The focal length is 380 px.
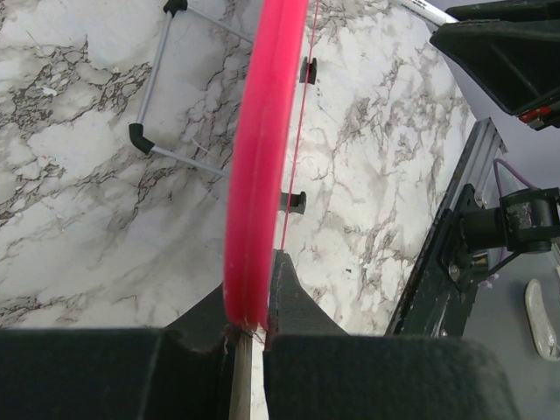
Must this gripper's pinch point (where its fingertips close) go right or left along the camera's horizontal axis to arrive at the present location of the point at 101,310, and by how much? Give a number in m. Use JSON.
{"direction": "left", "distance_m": 0.117}

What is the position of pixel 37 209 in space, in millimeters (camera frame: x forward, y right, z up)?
(248, -160, 0)

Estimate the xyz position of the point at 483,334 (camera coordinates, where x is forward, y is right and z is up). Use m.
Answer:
(0.594, 0.324, -0.199)

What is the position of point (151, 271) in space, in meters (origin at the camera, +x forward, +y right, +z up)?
(0.288, -0.098, -0.047)

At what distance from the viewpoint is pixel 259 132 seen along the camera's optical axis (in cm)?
6.4

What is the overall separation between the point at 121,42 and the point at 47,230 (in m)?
0.164

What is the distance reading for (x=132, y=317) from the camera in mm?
273

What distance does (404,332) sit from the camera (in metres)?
0.464

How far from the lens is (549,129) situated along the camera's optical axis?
741 millimetres

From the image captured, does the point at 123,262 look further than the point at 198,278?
No

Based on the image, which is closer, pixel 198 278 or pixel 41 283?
pixel 41 283

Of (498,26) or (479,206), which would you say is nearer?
(498,26)

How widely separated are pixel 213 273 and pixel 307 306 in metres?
0.239

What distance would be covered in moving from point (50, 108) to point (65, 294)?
0.130 m

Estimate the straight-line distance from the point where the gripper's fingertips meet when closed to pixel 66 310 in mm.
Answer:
172

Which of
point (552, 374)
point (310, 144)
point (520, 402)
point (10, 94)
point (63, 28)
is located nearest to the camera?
point (10, 94)

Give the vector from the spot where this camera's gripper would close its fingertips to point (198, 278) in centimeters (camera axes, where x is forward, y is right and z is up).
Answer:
(16.2, -6.1, -3.6)

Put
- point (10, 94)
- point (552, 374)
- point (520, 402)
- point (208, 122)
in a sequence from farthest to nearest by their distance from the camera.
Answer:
point (552, 374) → point (520, 402) → point (208, 122) → point (10, 94)

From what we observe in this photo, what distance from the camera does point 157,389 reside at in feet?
0.105

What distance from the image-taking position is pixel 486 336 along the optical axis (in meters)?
0.599

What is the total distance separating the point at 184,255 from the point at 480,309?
20.23 inches

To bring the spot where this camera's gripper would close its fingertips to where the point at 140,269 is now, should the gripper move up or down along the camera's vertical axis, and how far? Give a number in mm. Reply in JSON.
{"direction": "down", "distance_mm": 24}

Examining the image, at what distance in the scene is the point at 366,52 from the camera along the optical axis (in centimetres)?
54.6

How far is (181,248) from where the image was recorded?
0.307m

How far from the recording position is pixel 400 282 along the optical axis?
19.22 inches

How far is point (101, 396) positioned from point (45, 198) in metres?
0.266

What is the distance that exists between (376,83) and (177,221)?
380 mm
